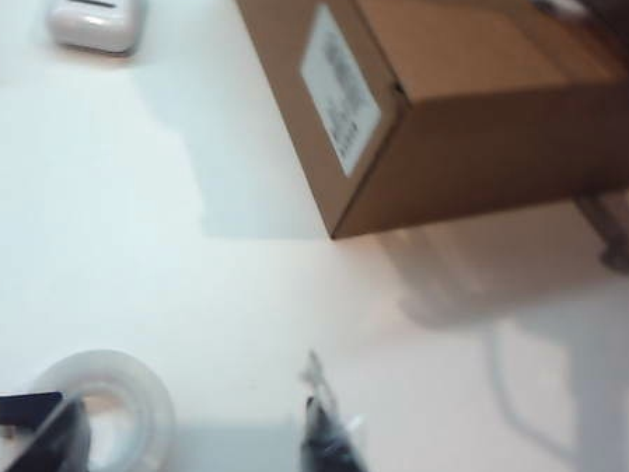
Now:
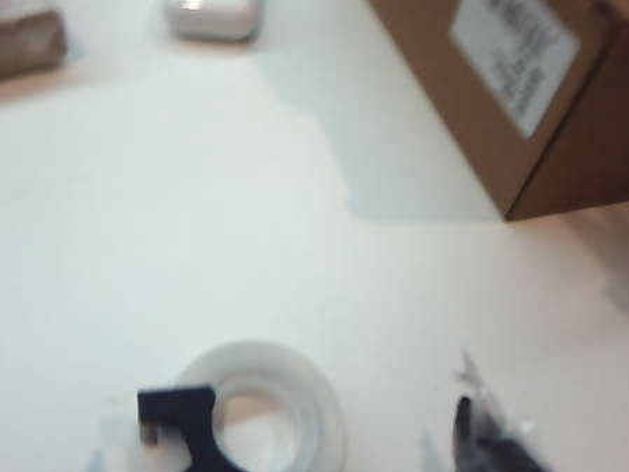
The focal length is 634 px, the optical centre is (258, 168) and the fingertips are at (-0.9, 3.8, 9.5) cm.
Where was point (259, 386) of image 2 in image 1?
[104, 389]
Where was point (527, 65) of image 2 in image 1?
[348, 117]
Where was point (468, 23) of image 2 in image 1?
[312, 68]
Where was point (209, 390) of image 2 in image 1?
[58, 393]
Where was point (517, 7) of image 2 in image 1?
[345, 66]
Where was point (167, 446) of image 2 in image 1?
[20, 439]
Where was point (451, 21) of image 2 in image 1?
[300, 63]
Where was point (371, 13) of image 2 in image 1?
[246, 31]
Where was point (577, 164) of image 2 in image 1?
[386, 198]
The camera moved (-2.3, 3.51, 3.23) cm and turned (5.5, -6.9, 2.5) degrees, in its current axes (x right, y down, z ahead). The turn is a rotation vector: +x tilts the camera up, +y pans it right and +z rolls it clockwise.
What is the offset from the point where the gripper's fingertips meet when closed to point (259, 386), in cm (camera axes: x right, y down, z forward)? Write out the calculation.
Same point in image 1: (104, 389)
Lens distortion: small
Without the rotation = (104, 389) rotated by (-5.5, 6.9, -2.5) degrees = (190, 459)
Shift in y = 459 - 386 = 73 px
Pixels from centre = 459 - 168 = 291 px
Depth = (focal length × move down - pixels from centre × move ahead) / shift = (634 × 3.51 - 291 × 3.23) / 73 = (2225.34 - 939.93) / 73 = 1285.41 / 73 = 17.6 cm
Right of the camera = (x - centre x) × depth / focal length = (259 - 258) × 17.6 / 634 = 0.0 cm
Down from the camera = (y - centre y) × depth / focal length = (386 - 168) × 17.6 / 634 = 6.1 cm
Offset = (right, down, depth) - fingertips = (0.0, 6.1, 17.6) - (-0.9, 3.8, 9.5) = (0.9, 2.3, 8.1) cm
Is that point where the fingertips would close? no
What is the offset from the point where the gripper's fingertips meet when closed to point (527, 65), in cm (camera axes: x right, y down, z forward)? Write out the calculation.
Same point in image 1: (348, 117)
Lens distortion: small
Without the rotation = (348, 117) rotated by (-5.5, 6.9, -2.5) degrees = (426, 172)
Shift in y = 172 - 65 = 107 px
Pixels from centre = 172 - 168 = 4 px
Depth = (focal length × move down - pixels from centre × move ahead) / shift = (634 × 3.51 - 4 × 3.23) / 107 = (2225.34 - 12.92) / 107 = 2212.42 / 107 = 20.7 cm
Right of the camera = (x - centre x) × depth / focal length = (527 - 258) × 20.7 / 634 = 8.8 cm
Down from the camera = (y - centre y) × depth / focal length = (65 - 168) × 20.7 / 634 = -3.4 cm
Offset = (right, down, depth) - fingertips = (8.8, -3.4, 20.7) - (-0.9, 3.8, 9.5) = (9.7, -7.2, 11.2) cm
Is that point where the fingertips would close? no
